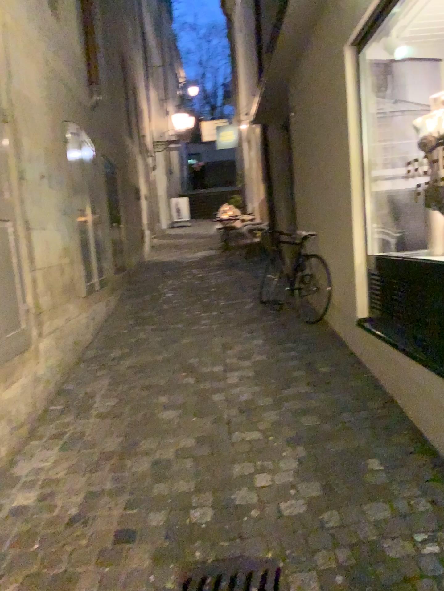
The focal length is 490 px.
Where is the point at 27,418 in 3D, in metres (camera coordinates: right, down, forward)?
(-1.15, 0.77, 2.91)

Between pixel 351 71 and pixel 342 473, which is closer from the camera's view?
pixel 342 473

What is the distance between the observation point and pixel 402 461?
7.52ft

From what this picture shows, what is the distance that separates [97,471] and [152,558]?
69 centimetres

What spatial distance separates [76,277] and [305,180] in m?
2.38

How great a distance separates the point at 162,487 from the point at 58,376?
1626mm

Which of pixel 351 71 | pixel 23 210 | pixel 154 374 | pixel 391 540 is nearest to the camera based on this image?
pixel 391 540

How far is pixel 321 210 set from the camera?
14.3 feet

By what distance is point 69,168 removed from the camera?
4.48 m

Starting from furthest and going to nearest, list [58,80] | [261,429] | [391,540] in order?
[58,80] → [261,429] → [391,540]

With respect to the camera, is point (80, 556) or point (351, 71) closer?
point (80, 556)

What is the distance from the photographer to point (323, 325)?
14.6ft

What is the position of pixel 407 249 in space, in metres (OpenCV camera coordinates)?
(1.35, -0.29, 3.55)

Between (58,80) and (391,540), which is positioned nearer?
(391,540)

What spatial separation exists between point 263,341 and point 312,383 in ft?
3.32

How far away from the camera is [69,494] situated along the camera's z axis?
2.25 meters

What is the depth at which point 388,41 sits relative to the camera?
3.07 metres

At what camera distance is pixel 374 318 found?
10.5 ft

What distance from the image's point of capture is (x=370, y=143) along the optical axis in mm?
3438

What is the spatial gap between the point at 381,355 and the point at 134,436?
1.57 meters

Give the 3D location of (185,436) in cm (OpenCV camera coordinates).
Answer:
(-20, 83, 275)

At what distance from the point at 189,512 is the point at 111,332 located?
9.45 ft

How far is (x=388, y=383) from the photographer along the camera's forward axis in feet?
9.61
